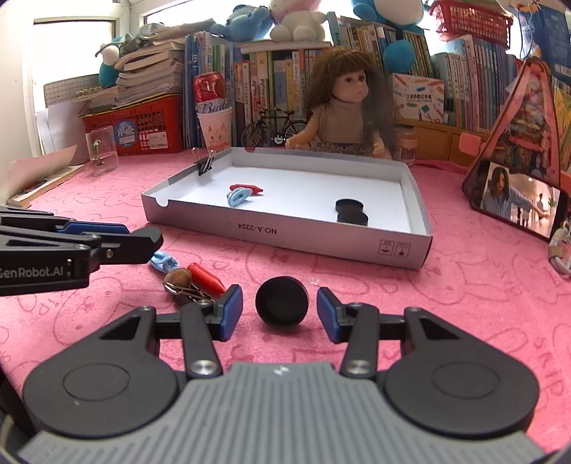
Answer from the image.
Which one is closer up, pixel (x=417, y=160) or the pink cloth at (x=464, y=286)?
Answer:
The pink cloth at (x=464, y=286)
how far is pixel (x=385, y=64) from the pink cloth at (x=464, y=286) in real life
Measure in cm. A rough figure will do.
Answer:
49 cm
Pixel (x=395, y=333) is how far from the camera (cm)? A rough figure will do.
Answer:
8 cm
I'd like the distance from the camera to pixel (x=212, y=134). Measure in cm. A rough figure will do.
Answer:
54 cm
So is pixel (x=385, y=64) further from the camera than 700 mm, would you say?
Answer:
No
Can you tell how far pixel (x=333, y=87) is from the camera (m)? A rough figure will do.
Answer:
0.42 m
